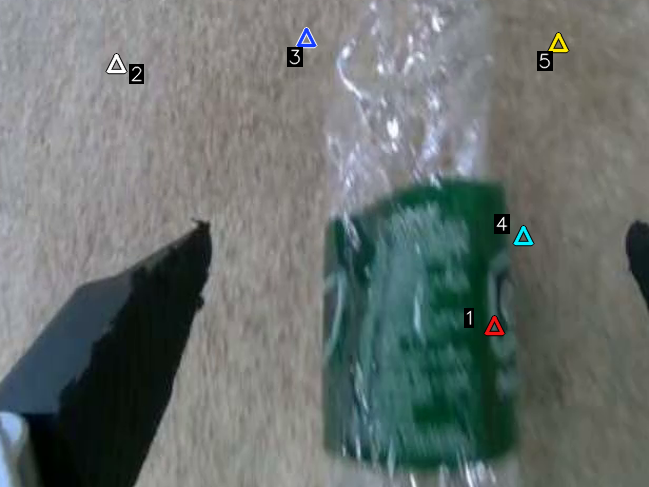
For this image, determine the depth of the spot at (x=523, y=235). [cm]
14.7 centimeters.
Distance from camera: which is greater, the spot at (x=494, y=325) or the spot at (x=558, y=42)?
The spot at (x=558, y=42), it's more distant.
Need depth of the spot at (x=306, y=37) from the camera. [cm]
Its depth is about 20.1 centimeters.
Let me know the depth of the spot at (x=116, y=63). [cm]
Around 27.1 centimeters.
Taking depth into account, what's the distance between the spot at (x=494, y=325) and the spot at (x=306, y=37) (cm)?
Around 13.0 centimeters.
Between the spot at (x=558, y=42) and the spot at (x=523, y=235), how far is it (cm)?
Approximately 4.5 centimeters.
